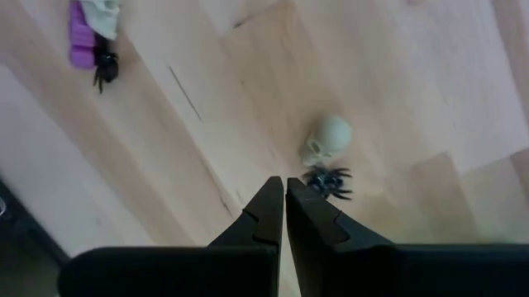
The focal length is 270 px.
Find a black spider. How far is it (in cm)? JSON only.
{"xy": [107, 70], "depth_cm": 15.4}
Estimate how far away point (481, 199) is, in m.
0.167
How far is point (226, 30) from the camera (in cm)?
14.8
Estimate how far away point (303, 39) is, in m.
0.146
